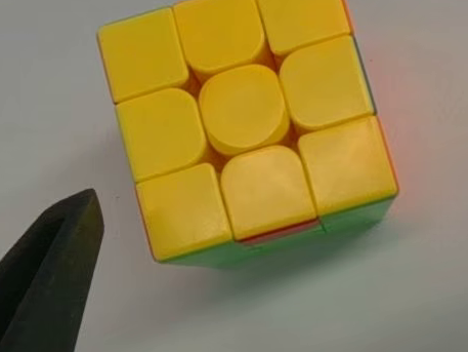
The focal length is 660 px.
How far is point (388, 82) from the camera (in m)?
0.201
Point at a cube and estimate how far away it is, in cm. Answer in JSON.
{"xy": [234, 68], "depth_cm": 14.6}
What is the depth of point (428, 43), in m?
0.201
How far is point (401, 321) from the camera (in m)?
0.197
